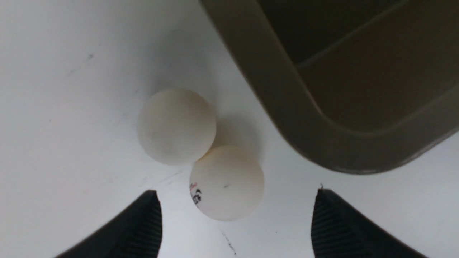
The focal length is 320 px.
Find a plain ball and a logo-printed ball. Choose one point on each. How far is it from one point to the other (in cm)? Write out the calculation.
Plain ball: pixel (177, 125), depth ≈ 15.2 cm
Logo-printed ball: pixel (226, 183), depth ≈ 16.2 cm
Difference in the image plane ≈ 3.7 cm
Depth difference = 16.2 − 15.2 = 1.0 cm
Straight-line distance = √(difference in the image plane² + depth difference²) = √(3.7² + 1.0²) = 3.8 cm
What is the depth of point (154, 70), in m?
0.181
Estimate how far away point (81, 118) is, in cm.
18.0
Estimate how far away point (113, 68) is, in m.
0.179
